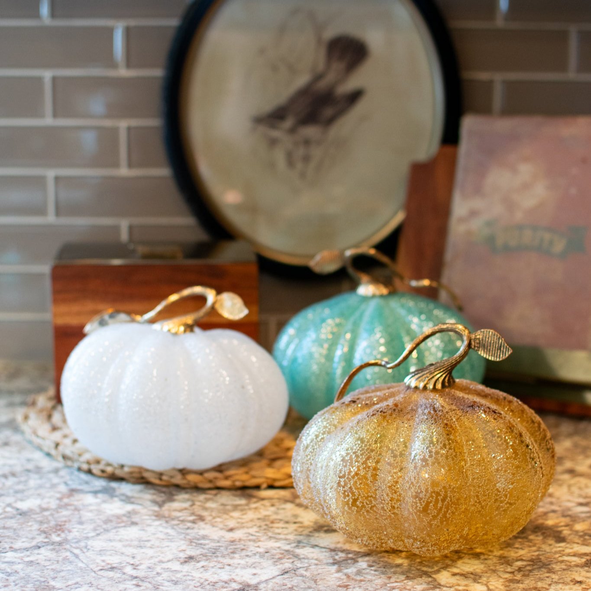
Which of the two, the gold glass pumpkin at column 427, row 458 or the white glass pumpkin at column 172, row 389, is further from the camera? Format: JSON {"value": "white glass pumpkin"}
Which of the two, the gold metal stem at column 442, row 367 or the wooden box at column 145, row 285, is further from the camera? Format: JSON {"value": "wooden box"}
